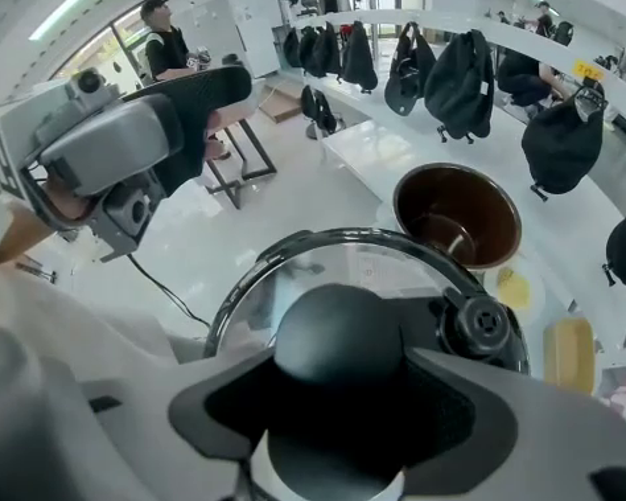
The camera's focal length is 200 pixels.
The round black knob at (x=334, y=333): more than 40 millimeters from the lens or not? Write 1 for yes and 0 for no.
1
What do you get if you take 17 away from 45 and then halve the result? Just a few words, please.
Fourteen
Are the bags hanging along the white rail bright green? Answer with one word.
No
Verify: the point at (x=205, y=265) has smaller depth from the camera than the point at (x=395, y=369). Write 1 for yes and 0 for no.
0
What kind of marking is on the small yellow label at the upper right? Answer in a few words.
Dark printed characters
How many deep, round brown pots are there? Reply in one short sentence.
There is one deep, round brown pot.
